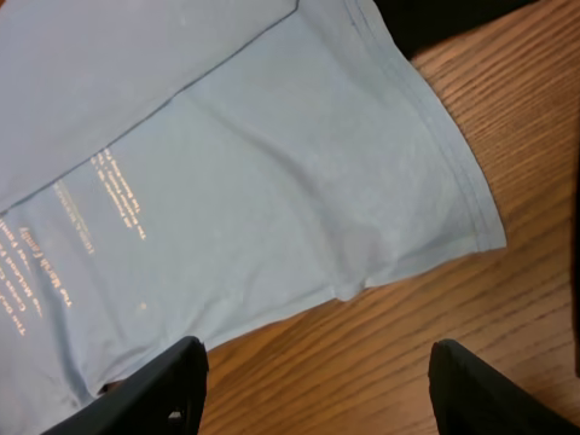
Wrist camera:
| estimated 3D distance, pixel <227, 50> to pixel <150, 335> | 24.4 cm |
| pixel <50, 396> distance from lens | 41.6 cm |
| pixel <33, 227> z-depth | 39.0 cm |
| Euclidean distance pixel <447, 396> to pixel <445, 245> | 17.1 cm |
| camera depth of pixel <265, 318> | 29.9 cm |
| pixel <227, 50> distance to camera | 28.1 cm |
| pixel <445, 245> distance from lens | 24.0 cm |
